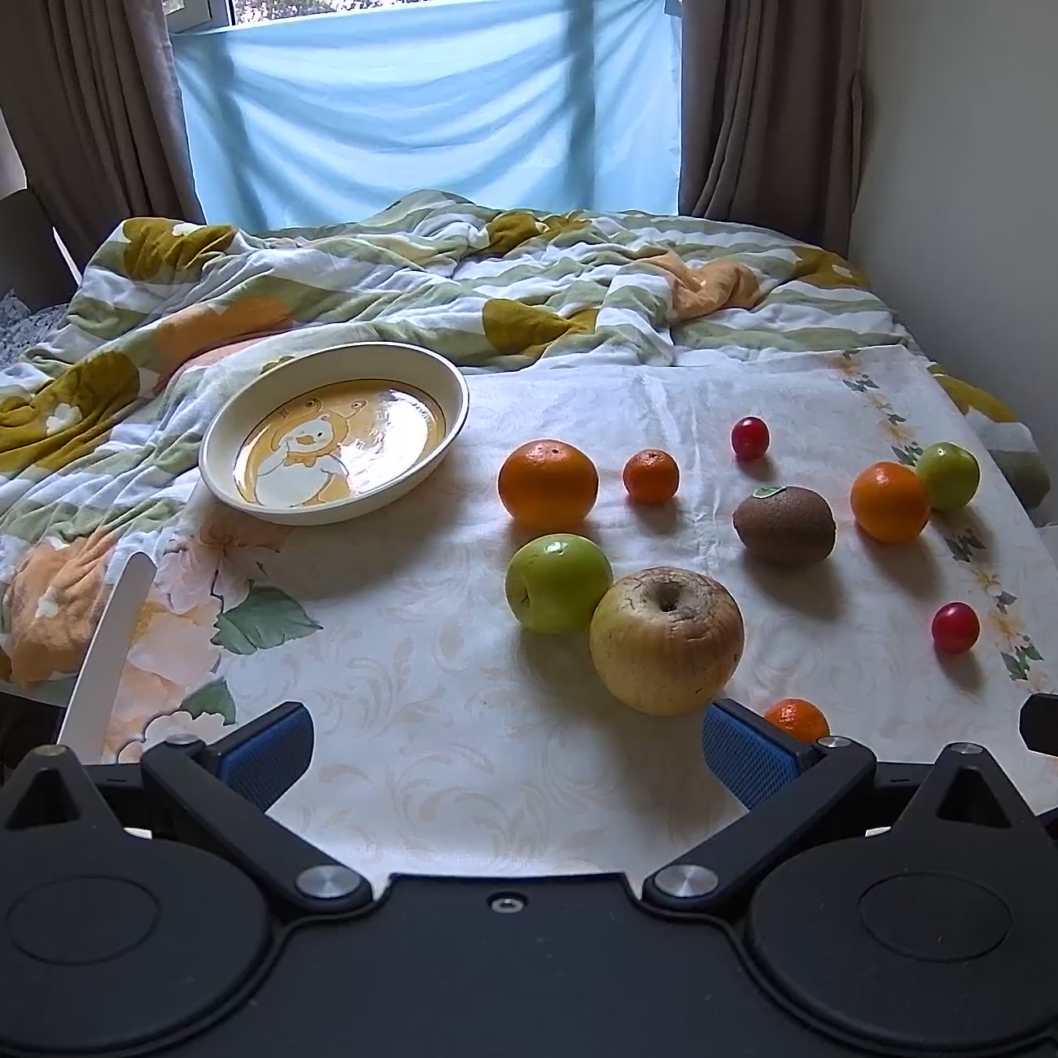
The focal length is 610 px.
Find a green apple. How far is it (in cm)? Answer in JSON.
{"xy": [557, 583], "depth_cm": 28.8}
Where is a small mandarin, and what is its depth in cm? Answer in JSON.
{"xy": [649, 474], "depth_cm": 36.1}
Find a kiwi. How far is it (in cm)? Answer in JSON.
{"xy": [784, 525], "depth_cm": 31.8}
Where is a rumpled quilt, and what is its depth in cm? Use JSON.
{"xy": [425, 276], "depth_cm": 92.1}
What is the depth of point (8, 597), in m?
0.609
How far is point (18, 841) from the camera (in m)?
0.053
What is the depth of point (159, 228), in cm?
90.7
